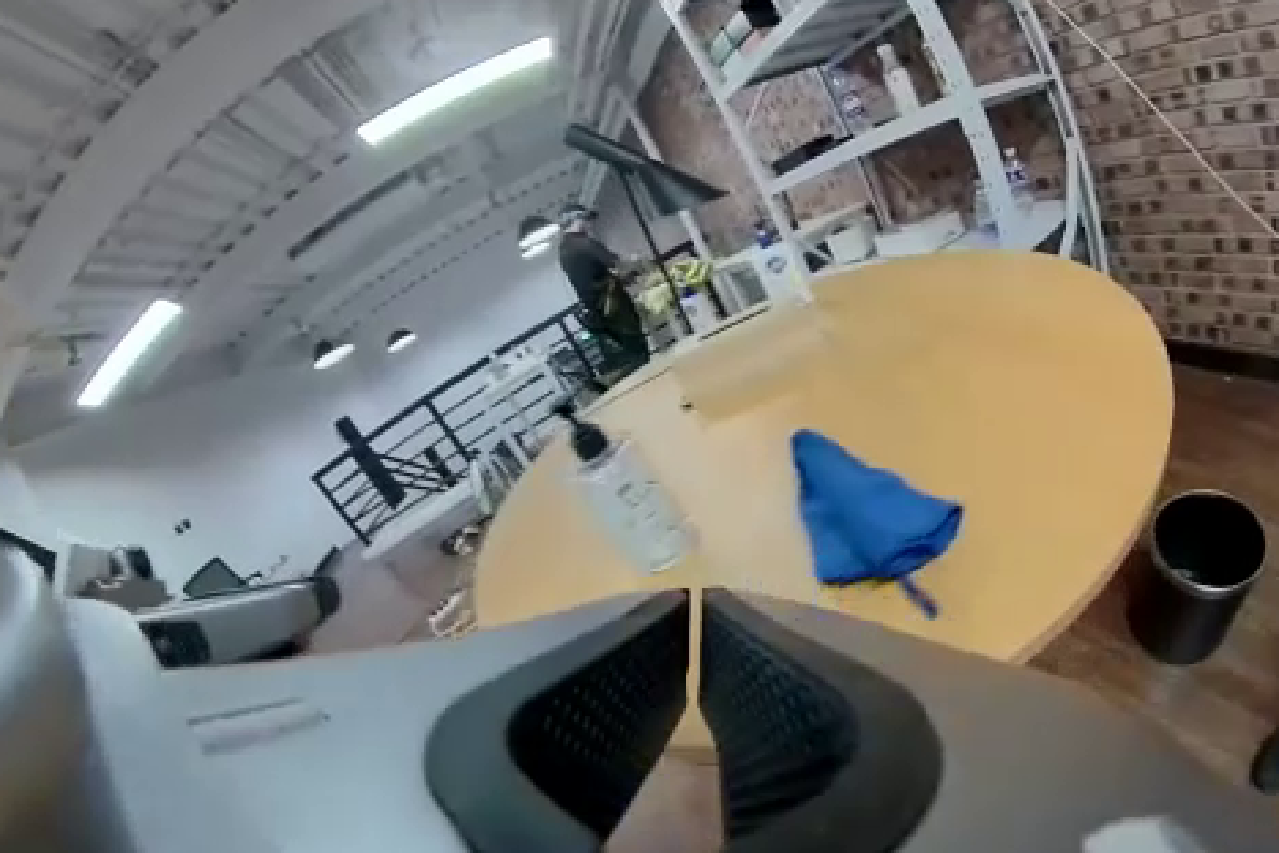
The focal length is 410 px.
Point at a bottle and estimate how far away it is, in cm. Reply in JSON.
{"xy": [638, 515], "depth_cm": 32.3}
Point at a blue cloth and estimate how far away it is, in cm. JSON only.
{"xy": [875, 526], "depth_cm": 24.2}
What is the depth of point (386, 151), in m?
2.443
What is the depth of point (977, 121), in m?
0.701
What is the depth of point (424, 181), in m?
3.086
